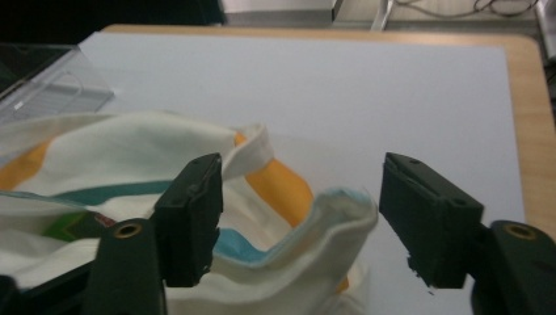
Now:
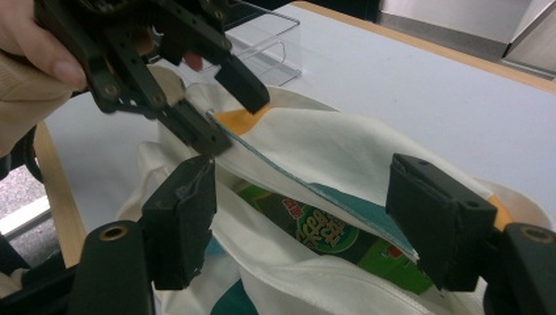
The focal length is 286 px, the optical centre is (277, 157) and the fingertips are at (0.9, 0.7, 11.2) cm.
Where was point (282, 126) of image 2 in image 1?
[69, 150]
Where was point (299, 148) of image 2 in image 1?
[94, 163]
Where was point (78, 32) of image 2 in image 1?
out of view
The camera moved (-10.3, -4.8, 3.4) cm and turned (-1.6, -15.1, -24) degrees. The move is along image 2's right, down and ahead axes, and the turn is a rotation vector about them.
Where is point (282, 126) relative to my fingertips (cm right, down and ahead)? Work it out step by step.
Match in image 1: (69, 150)
Lens distortion: small
With the camera's turn undone = (69, 150) rotated by (1.6, 15.1, 24) degrees = (184, 84)
Parallax in x = 184 - 282 = -98 px
Pixels from centre = 184 - 277 = -93 px
Depth = (focal length * move right - pixels from centre * move ahead) / parallax = (286 * (-10.3) - (-93) * 3.4) / (-98) = (-2945.8 - (-316.2)) / (-98) = -2629.6 / (-98) = 26.8 cm
Right of the camera = (x - centre x) * depth / focal length = (282 - 277) * 26.8 / 286 = 0.5 cm
Down from the camera = (y - centre y) * depth / focal length = (126 - 157) * 26.8 / 286 = -2.9 cm
From the fingertips = (right, down, depth) - fingertips = (0.5, -2.9, 26.8) - (0.9, 0.7, 11.2) = (-0.4, -3.6, 15.6) cm
Between the fingers? no
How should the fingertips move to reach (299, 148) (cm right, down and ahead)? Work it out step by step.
Match in image 1: (94, 163)
Lens distortion: small
With the camera's turn undone = (94, 163) rotated by (1.6, 15.1, 24) degrees = (198, 103)
Parallax in x = 198 - 299 = -101 px
Pixels from centre = 198 - 277 = -79 px
Depth = (focal length * move right - pixels from centre * move ahead) / parallax = (286 * (-10.3) - (-79) * 3.4) / (-101) = (-2945.8 - (-268.6)) / (-101) = -2677.2 / (-101) = 26.5 cm
Right of the camera = (x - centre x) * depth / focal length = (299 - 277) * 26.5 / 286 = 2.0 cm
Down from the camera = (y - centre y) * depth / focal length = (148 - 157) * 26.5 / 286 = -0.8 cm
From the fingertips = (right, down, depth) - fingertips = (2.0, -0.8, 26.5) - (0.9, 0.7, 11.2) = (1.1, -1.5, 15.3) cm
Between the fingers? no
